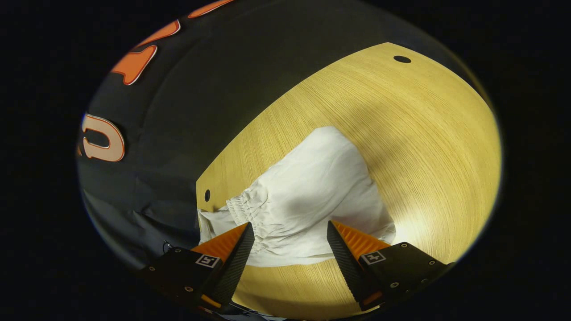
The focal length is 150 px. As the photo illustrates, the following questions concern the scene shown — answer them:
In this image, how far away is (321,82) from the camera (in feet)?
1.074

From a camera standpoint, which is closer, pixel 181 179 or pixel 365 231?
pixel 365 231

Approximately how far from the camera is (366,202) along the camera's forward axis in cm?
15.7

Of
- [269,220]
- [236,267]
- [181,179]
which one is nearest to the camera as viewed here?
[236,267]

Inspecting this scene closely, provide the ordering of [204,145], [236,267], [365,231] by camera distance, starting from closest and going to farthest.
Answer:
[236,267] → [365,231] → [204,145]

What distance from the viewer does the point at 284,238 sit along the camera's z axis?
0.653 feet

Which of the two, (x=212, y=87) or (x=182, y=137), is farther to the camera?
(x=182, y=137)

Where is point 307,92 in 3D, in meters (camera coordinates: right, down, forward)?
(0.060, -0.229, 0.349)

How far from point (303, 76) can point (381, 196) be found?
41.2 cm

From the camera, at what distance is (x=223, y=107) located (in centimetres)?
35.1

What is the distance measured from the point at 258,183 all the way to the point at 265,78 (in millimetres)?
311

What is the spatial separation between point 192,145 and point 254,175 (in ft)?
0.912

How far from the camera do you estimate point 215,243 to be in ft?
0.302

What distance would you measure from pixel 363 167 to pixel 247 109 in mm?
376

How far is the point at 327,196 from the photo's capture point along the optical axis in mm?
197

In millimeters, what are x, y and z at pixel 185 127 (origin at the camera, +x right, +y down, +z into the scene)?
(-310, -129, 346)

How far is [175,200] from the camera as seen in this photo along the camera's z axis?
2.061 ft

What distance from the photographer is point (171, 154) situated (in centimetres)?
40.9

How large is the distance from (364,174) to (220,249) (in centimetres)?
19.3

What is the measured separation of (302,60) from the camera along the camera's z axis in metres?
0.293

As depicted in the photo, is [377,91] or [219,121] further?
[219,121]

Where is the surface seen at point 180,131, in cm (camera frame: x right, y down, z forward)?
(-33.5, -11.7, 34.9)

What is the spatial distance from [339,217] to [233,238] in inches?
5.19
